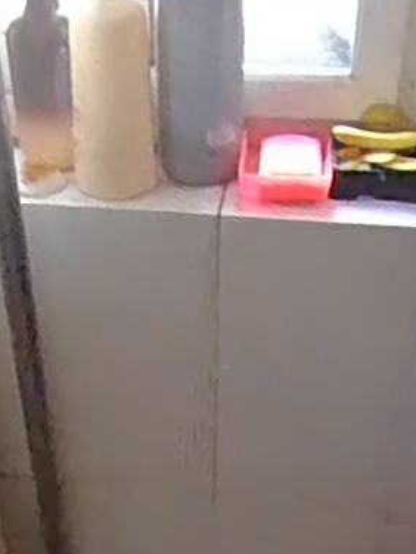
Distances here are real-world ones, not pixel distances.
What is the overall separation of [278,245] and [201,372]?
0.164 m

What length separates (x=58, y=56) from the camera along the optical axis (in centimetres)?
71.2

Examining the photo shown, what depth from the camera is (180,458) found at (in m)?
0.847

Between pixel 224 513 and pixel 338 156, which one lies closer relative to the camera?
pixel 338 156

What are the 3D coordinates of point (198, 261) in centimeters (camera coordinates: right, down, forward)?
(-0.9, -1.3, 74.2)

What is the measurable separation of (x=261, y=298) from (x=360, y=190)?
0.126m

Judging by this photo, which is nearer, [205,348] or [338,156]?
[338,156]

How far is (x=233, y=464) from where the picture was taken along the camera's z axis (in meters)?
0.848

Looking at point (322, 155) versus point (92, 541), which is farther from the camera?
point (92, 541)

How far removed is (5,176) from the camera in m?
0.613

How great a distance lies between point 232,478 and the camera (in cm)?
85.2

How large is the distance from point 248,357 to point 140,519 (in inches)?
8.78

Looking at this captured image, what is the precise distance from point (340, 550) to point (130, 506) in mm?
218

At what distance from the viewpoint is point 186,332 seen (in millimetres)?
794

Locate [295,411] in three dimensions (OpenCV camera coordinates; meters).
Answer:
(0.083, 0.129, 0.819)

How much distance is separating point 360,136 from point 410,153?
44 millimetres

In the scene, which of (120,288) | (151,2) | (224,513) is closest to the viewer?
(151,2)

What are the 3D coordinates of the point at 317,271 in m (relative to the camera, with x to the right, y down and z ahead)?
(0.092, -0.004, 0.727)

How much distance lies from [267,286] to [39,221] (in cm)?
20.7

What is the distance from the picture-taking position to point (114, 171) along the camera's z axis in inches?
28.47

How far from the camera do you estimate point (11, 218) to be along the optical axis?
0.639 m

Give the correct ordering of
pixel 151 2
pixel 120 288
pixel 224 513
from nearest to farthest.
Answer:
pixel 151 2, pixel 120 288, pixel 224 513

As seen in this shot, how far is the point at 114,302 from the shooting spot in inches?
31.08
